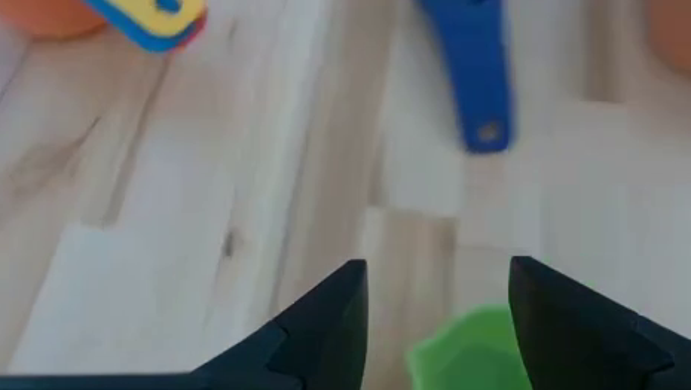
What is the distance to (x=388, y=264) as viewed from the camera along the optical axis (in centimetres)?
22.6

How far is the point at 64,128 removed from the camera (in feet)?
0.815

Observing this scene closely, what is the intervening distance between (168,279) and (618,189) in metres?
0.228

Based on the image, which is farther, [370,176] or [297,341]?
[370,176]

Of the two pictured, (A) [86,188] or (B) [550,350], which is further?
(A) [86,188]

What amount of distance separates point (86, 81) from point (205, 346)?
150 mm

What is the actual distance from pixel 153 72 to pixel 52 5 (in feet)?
0.164

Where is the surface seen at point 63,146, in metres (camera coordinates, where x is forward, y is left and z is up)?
(0.245, 0.135, 0.023)

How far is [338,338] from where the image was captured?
0.241 ft

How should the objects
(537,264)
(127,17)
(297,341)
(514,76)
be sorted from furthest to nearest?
(514,76) → (127,17) → (537,264) → (297,341)

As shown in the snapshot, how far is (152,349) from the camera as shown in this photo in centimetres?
21.1

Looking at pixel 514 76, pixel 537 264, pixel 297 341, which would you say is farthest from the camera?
pixel 514 76

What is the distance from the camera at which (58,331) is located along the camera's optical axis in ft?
0.702

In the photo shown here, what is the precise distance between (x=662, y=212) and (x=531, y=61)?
0.110 meters

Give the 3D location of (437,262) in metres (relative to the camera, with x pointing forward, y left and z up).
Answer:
(0.227, -0.044, -0.032)

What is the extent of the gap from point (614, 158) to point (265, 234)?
0.189 metres

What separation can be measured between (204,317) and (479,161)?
15.2 centimetres

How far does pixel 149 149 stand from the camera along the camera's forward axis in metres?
0.245

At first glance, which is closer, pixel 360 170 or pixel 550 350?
pixel 550 350

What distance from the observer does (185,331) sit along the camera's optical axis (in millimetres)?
214

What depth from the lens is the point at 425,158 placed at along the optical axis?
24.6 cm

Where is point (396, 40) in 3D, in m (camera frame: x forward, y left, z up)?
(0.273, -0.029, 0.088)

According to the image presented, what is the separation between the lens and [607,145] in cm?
25.3
